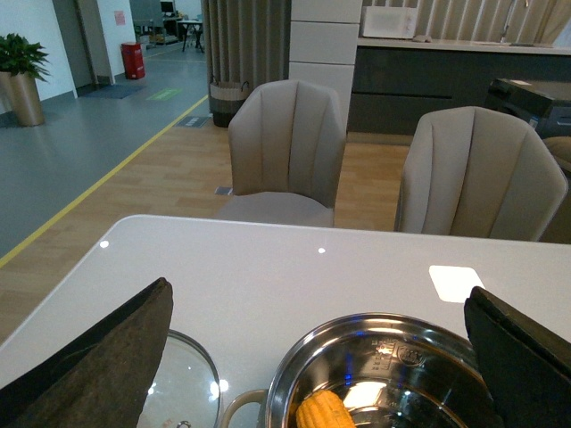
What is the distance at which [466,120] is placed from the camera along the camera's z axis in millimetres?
1132

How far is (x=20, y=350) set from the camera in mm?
505

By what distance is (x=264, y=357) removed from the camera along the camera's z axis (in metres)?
0.504

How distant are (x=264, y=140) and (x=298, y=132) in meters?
0.147

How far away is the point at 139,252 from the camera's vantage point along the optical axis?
72.3cm

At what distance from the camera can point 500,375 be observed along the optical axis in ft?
0.280

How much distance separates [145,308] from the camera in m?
0.084

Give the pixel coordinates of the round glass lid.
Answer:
(183,383)

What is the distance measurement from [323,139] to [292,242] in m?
0.752

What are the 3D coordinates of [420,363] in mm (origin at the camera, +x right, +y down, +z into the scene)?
(143, 153, 375)

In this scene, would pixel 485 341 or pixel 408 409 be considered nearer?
pixel 485 341

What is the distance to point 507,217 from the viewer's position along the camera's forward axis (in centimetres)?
114.6

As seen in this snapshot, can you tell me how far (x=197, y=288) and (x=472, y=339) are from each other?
0.581m

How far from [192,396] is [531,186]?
3.622ft

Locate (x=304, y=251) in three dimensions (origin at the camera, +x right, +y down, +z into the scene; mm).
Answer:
(40, 68, 735)

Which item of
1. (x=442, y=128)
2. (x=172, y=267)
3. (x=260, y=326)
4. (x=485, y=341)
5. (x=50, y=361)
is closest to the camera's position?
(x=50, y=361)

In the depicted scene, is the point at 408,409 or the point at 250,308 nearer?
the point at 408,409

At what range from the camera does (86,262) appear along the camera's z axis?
0.690 m
